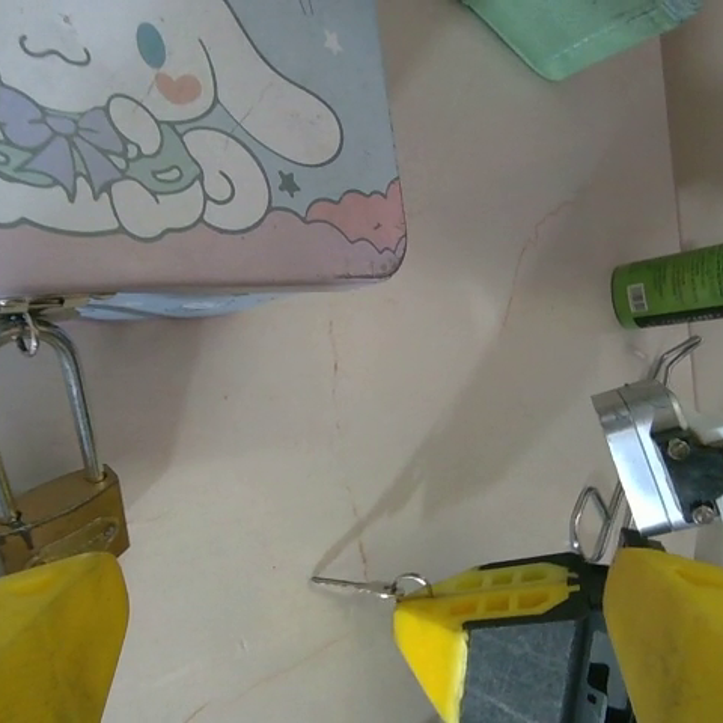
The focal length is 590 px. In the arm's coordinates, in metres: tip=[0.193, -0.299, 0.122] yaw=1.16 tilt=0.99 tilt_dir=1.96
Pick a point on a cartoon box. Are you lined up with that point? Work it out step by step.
Cartoon box: pixel (128, 136)
Where the gripper would land, going straight down: (120, 535)
Offset right in the image ≈ -0.031 m
Offset up in the image ≈ 0.076 m
Image right, in the arm's axes = (cos(yaw), sin(yaw)) = (cos(1.16), sin(1.16)) = (0.399, 0.917)
Image up, in the arm's axes = (-sin(yaw), cos(yaw)) = (-0.917, 0.399)
Move = offset right × image right + offset up × image up = -0.031 × (0.399, 0.917) + 0.076 × (-0.917, 0.399) = (-0.082, 0.002) m
Target = tip + move = (0.193, -0.299) + (-0.082, 0.002) = (0.111, -0.297) m
Distance to move = √((-0.082)² + 0.002²) = 0.082 m
Lined up (within 0.02 m)? 0.082 ≥ 0.02, so no
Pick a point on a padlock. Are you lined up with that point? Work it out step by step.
Padlock: pixel (56, 521)
Where the gripper would land, going straight down: (120, 535)
Offset right in the image ≈ -0.019 m
Offset up in the image ≈ 0.005 m
Image right, in the arm's axes = (cos(yaw), sin(yaw)) = (cos(1.16), sin(1.16)) = (0.399, 0.917)
Image up, in the arm's axes = (-sin(yaw), cos(yaw)) = (-0.917, 0.399)
Move = offset right × image right + offset up × image up = -0.019 × (0.399, 0.917) + 0.005 × (-0.917, 0.399) = (-0.012, -0.015) m
Target = tip + move = (0.193, -0.299) + (-0.012, -0.015) = (0.181, -0.314) m
Distance to move = √((-0.012)² + (-0.015)²) = 0.019 m
Lined up (within 0.02 m)? 0.019 < 0.02, so yes
